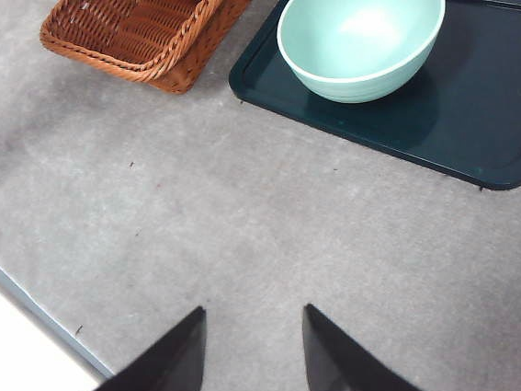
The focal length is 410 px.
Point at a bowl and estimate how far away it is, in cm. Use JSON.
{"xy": [352, 50], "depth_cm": 36.3}
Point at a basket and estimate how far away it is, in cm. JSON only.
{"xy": [96, 28], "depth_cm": 46.5}
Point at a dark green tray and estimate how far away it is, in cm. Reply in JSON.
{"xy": [462, 120], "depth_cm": 30.8}
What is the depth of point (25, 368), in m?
0.355
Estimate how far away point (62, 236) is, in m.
0.396
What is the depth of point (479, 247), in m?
0.274
